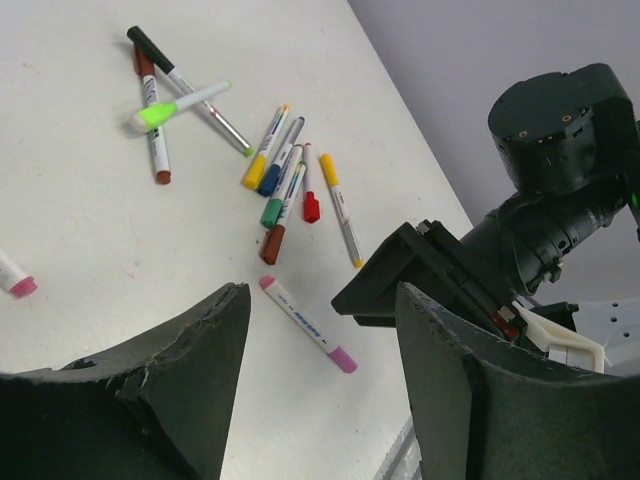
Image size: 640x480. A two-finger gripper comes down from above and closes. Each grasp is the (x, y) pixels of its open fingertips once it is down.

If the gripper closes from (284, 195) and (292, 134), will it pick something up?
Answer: No

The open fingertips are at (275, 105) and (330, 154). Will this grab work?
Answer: No

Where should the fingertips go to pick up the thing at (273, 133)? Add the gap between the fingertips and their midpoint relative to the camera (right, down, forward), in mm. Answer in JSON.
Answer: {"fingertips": [[256, 135], [317, 190]], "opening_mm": 89, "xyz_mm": [-34, -86, 420]}

